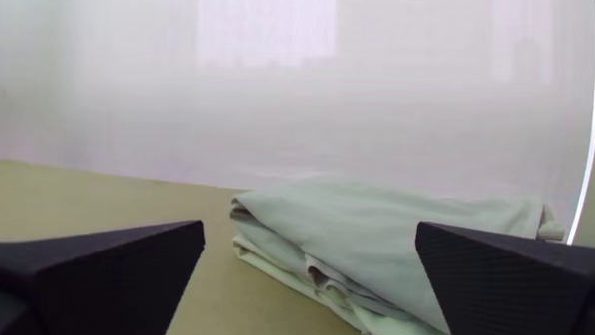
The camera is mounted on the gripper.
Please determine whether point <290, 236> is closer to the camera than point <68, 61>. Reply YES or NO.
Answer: YES
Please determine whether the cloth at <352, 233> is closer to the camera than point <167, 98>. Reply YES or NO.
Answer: YES
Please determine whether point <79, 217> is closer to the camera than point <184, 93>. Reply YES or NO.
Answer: YES
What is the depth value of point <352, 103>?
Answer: 63.6 centimetres
